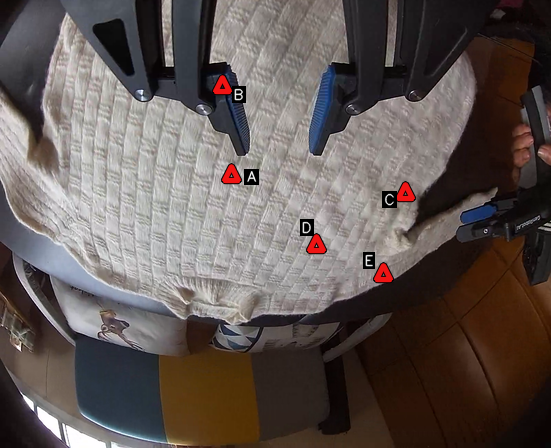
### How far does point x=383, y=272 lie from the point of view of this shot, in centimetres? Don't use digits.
Thirty-two centimetres

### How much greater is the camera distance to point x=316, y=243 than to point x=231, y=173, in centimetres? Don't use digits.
Seven centimetres

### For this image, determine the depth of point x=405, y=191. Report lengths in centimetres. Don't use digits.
Twenty-two centimetres

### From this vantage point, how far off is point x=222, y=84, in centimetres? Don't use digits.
Seven centimetres

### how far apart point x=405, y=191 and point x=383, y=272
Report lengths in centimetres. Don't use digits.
Seventeen centimetres

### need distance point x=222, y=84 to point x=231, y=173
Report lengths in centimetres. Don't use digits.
Eleven centimetres

